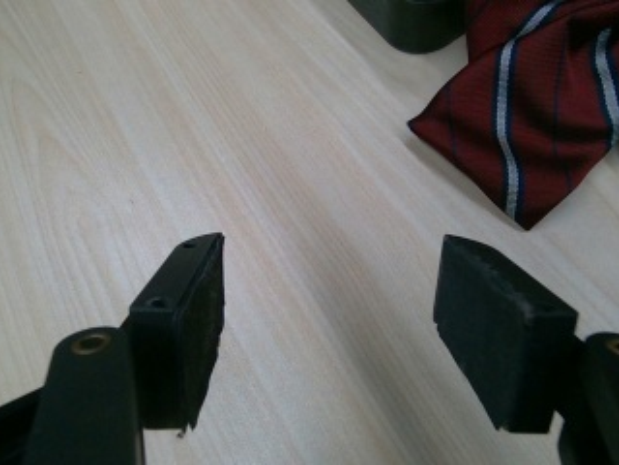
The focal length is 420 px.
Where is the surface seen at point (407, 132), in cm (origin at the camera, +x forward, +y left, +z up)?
(17.6, -4.0, 4.1)

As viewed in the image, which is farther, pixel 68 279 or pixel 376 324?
pixel 68 279

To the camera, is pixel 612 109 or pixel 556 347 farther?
pixel 612 109

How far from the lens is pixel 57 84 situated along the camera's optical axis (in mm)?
210

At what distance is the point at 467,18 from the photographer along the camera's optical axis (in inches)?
6.34

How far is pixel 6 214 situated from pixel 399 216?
18.3cm

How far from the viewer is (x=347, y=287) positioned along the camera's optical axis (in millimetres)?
163

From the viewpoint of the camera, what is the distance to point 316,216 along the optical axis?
17.2cm

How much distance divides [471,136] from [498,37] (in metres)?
0.038

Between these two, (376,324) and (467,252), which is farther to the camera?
(376,324)

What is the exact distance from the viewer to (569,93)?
0.154m

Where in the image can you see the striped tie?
[548, 92]

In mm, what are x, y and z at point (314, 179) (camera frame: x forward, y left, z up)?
(176, -2, 22)

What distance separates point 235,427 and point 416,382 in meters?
0.069

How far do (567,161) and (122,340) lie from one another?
6.25 inches

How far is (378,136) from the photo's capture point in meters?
0.177

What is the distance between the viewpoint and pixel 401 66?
0.603 feet

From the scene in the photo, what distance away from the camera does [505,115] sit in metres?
0.161
